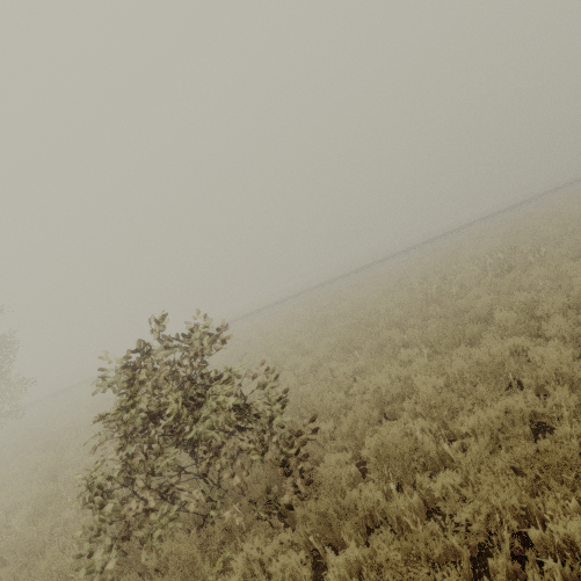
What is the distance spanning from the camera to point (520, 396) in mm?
4731

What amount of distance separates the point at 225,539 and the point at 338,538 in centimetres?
143

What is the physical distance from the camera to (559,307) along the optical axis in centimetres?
711

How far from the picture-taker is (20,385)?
16.6 meters

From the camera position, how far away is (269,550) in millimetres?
4063

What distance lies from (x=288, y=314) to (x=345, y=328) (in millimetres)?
10810

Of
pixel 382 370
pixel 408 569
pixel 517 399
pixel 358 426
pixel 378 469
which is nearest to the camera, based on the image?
pixel 408 569

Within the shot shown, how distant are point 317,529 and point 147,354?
3018mm

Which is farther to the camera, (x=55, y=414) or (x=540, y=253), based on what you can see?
(x=55, y=414)

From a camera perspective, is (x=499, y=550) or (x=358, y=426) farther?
(x=358, y=426)

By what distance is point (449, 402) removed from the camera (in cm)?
570

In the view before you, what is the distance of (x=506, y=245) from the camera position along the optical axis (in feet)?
54.0

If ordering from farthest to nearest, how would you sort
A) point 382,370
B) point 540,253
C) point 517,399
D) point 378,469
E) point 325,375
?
point 540,253
point 325,375
point 382,370
point 378,469
point 517,399

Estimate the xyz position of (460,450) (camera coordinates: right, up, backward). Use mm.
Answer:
(2217, -2087, -4795)

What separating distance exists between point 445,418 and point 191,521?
403 cm

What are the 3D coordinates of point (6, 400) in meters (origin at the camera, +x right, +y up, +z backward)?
(-12.10, -4.72, -16.00)

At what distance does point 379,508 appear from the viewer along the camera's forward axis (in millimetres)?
4306

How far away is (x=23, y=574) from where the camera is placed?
5.33 m

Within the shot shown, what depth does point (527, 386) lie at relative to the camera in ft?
18.3

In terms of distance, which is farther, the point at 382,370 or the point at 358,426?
the point at 382,370

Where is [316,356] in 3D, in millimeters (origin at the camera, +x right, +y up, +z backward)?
(826, -2143, -11918)

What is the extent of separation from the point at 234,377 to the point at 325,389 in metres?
3.04

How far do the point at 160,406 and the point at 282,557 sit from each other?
213cm
